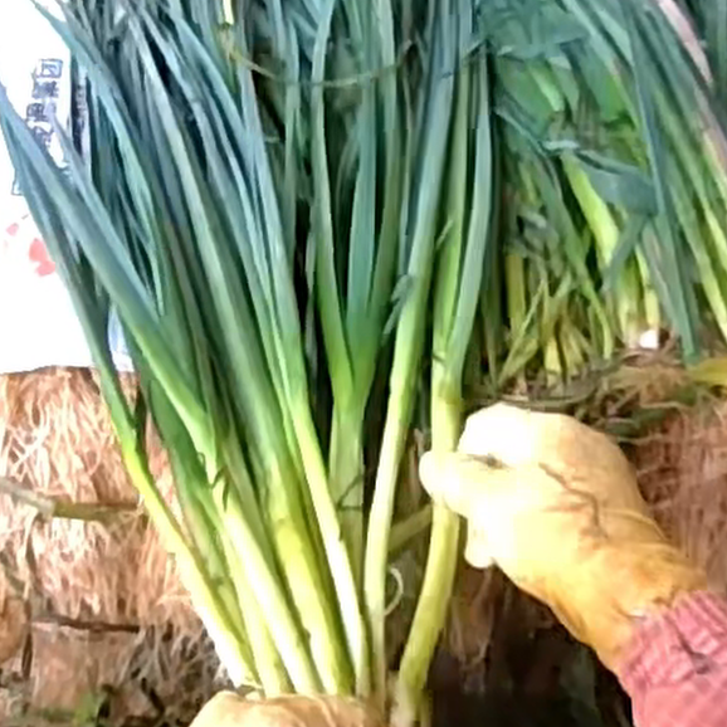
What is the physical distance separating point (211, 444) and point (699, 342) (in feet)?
0.978

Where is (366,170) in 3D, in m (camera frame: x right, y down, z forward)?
(0.002, -0.119, 0.607)

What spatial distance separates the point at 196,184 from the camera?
605 mm

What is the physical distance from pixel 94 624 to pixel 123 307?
20.9cm

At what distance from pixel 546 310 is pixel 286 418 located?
0.667ft

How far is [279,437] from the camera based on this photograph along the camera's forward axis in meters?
0.494

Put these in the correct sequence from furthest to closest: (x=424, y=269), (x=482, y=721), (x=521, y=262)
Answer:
(x=482, y=721) > (x=521, y=262) > (x=424, y=269)

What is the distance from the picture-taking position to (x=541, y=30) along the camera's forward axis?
724 mm

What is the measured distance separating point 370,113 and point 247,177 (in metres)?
0.097

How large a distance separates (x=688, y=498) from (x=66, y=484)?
1.146 ft

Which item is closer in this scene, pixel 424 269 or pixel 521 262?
pixel 424 269

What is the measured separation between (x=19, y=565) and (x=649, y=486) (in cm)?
36.1

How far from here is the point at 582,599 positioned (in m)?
0.397

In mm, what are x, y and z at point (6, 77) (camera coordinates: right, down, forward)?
(-265, -212, 693)

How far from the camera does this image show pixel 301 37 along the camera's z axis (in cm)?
69.1

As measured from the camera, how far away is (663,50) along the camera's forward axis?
703mm

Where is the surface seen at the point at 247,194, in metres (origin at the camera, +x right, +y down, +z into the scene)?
(-0.070, -0.102, 0.590)

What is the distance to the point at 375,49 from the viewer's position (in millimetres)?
672

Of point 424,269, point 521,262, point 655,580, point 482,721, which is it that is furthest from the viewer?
point 482,721

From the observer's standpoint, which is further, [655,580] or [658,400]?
[658,400]

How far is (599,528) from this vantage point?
40.4cm

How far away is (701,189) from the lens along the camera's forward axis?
65.8 cm
